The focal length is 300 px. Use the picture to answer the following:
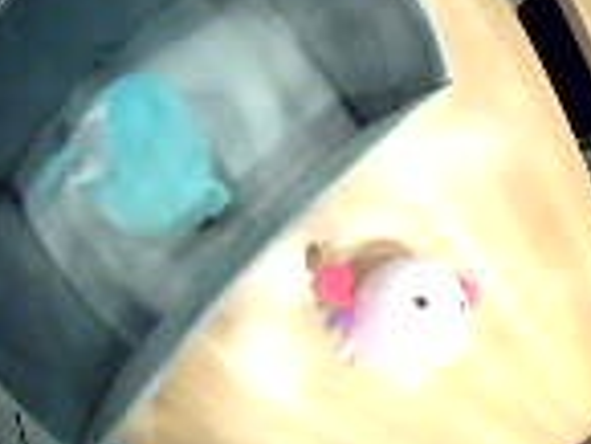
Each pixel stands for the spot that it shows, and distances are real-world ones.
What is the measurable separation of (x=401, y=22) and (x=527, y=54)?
1.033 feet

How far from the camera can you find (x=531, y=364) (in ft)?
1.201

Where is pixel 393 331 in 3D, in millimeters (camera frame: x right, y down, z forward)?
(74, 93, 240)

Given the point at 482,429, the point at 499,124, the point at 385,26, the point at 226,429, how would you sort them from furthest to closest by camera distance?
1. the point at 482,429
2. the point at 226,429
3. the point at 499,124
4. the point at 385,26

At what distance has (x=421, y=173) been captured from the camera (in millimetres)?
311

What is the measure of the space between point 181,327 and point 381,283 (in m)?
0.160

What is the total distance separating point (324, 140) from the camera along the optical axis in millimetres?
284

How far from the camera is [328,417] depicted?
340mm

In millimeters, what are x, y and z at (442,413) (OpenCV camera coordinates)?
(175, 276, 357)

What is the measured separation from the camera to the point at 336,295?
0.263 metres

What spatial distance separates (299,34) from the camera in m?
0.264

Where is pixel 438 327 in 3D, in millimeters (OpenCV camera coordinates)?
(114, 94, 236)

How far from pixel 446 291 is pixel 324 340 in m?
0.145

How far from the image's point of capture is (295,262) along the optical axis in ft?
1.028

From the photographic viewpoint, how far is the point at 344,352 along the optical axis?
0.254 m

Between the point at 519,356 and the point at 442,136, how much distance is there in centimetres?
36.1

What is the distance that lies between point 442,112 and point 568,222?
28.7 centimetres

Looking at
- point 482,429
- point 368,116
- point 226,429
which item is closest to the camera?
point 368,116

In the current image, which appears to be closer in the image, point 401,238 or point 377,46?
point 377,46

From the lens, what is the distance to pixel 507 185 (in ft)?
1.055

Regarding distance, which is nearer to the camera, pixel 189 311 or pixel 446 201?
pixel 189 311

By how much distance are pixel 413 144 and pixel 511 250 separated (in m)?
0.204

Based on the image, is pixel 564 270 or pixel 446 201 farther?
pixel 564 270
